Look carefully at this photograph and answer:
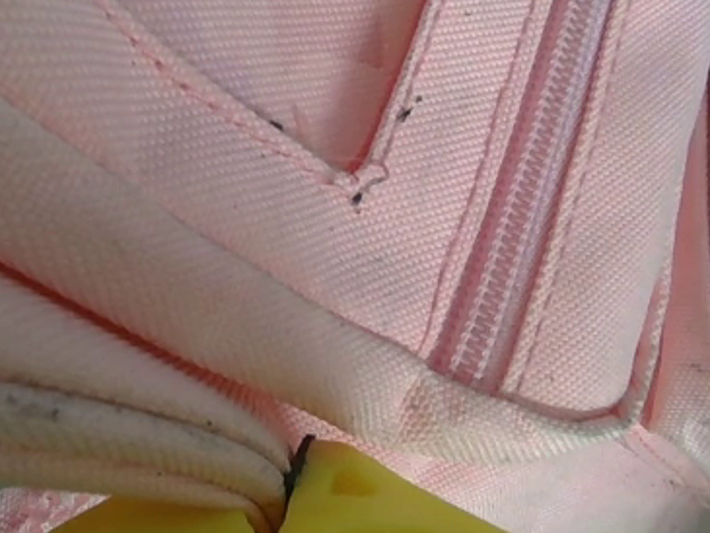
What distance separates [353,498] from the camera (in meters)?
0.079

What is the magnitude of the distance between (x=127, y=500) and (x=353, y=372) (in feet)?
0.092

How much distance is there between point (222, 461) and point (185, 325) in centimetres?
1.4

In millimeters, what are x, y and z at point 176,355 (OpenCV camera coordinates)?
(-18, 9, 78)

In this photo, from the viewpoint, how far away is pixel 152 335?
7.5 centimetres

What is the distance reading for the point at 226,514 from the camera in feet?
0.244

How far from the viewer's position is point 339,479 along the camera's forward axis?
0.083 metres

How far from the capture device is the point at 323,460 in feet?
0.289

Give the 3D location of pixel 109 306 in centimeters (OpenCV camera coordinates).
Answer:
(-2.3, 0.4, 7.1)

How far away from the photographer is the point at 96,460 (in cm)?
6.7

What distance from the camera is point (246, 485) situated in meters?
0.078

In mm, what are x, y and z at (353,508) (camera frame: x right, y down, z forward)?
(0, 24, 77)

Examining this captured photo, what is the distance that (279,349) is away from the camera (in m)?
0.082

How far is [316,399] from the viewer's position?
8.7 centimetres
